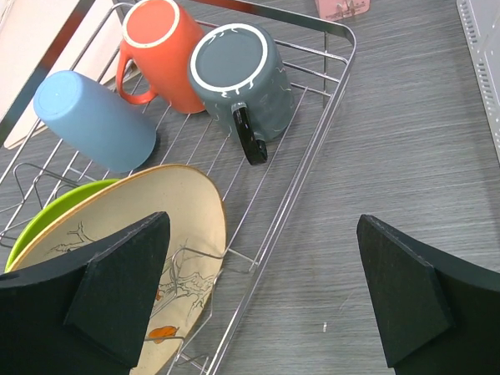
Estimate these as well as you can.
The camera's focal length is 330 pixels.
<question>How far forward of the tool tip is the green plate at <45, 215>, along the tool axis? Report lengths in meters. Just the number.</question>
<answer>0.05</answer>
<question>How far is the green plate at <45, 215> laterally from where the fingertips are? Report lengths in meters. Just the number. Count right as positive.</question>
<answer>-0.16</answer>
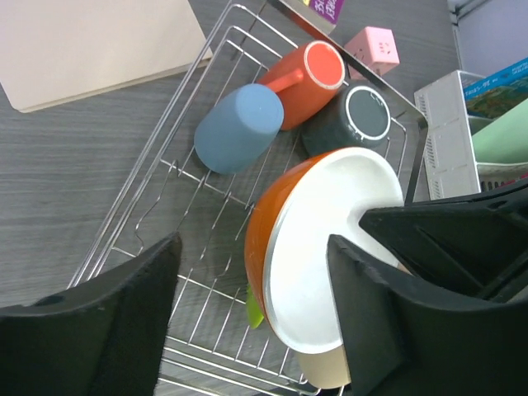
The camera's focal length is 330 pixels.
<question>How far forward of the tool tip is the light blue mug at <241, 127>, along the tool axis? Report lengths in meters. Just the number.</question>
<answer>0.16</answer>
